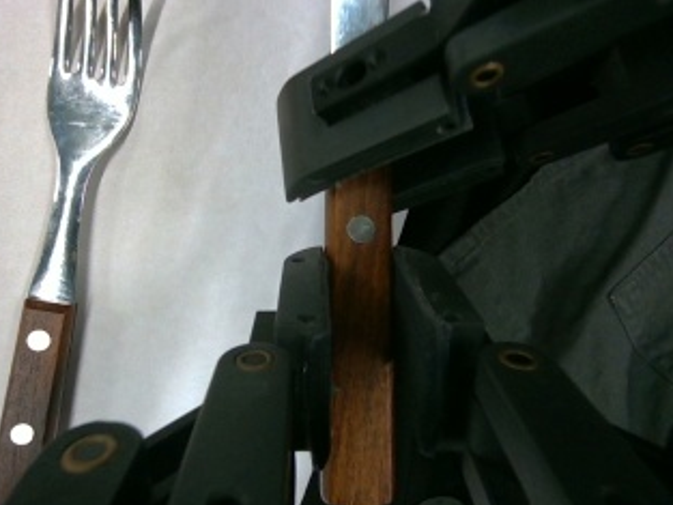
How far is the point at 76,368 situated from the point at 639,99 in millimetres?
158

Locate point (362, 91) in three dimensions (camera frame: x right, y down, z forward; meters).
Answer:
(0.004, -0.024, 0.070)

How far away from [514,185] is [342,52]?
0.17 metres

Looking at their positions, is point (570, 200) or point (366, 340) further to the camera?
point (570, 200)

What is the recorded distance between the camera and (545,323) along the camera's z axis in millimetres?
224

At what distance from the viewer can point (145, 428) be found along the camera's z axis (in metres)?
0.14

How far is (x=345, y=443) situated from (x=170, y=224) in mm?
87

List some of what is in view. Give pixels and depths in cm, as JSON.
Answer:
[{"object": "fork", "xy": [80, 157], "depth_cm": 13.3}]

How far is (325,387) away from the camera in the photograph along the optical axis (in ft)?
0.23

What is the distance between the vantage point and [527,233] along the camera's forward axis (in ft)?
0.73

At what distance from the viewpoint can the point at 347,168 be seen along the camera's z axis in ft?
0.26

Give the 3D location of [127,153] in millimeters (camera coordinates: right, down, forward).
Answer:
(-62, -30, 137)

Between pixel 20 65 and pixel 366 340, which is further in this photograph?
pixel 20 65

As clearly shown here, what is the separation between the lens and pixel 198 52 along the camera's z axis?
0.461 ft

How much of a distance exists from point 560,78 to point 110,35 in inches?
4.78

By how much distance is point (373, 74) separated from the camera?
0.225 ft

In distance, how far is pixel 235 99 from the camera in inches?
5.65

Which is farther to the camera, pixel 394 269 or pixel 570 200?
pixel 570 200
